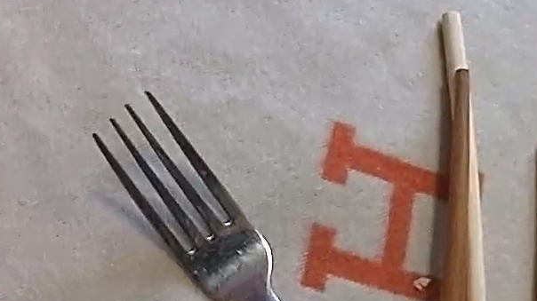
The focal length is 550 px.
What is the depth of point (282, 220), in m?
0.141
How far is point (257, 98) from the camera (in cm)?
14.6
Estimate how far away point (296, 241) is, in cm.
14.1
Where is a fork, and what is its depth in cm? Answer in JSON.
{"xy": [223, 252], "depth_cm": 13.7}
